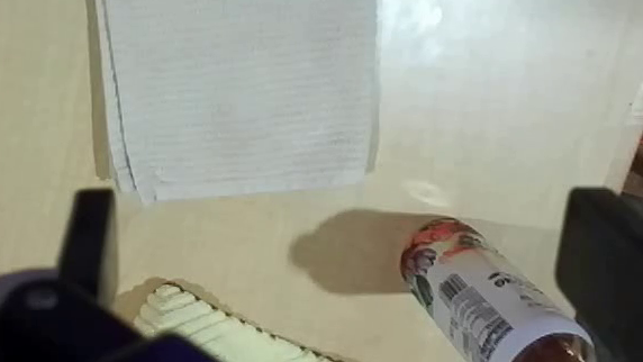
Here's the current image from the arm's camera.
Q: From where this photo was taken, how far away is point (208, 39) (inches)? A rough figure will do.
A: 21
Q: From where this photo was taken, how far away is point (630, 6) (inches)? A rough figure will do.
A: 24
Q: From where this photo was taken, how far away is point (97, 1) (inches)? A rough figure will do.
A: 20
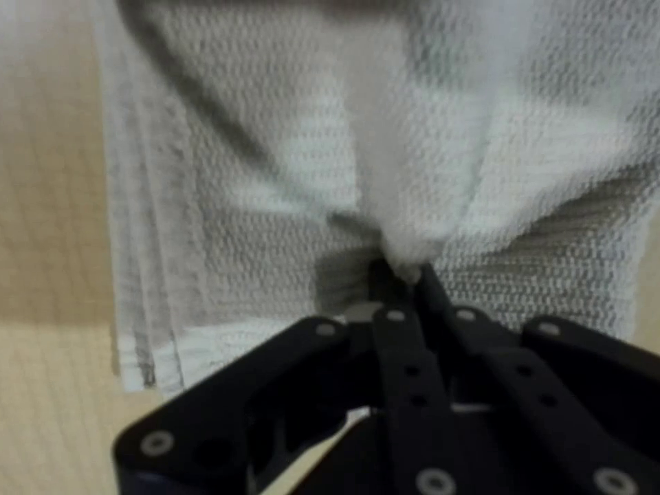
Q: From where this photo was taken, how far away is point (7, 40) (inches)? A rough figure will do.
A: 5
Q: From where this photo was taken, how far away is point (506, 66) (inches)? A rough figure will do.
A: 6
Q: From where this photo was taken, how far away is point (87, 133) (inches)? A rough figure will do.
A: 6
